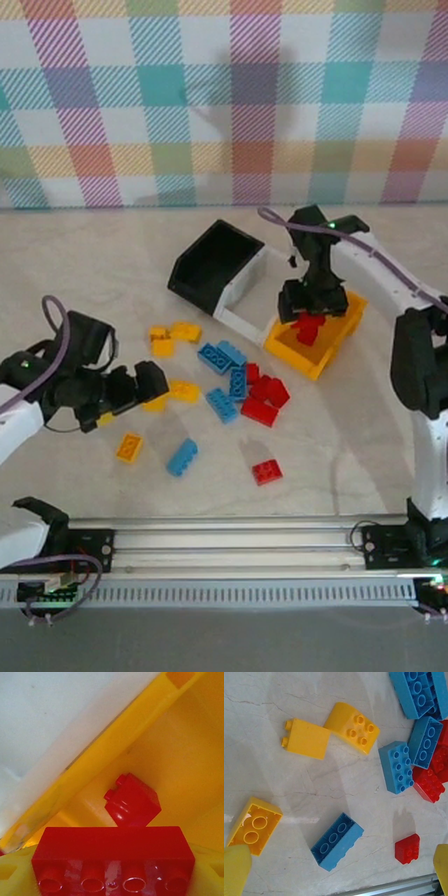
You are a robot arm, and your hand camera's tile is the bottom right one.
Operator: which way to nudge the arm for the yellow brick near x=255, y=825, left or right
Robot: Left
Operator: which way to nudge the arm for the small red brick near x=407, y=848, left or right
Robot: Right
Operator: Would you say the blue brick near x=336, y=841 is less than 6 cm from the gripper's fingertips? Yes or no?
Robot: No
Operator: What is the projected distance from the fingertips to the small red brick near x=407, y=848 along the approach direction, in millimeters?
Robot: About 148 mm
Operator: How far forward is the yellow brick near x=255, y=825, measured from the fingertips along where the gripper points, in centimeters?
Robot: About 6.9 cm
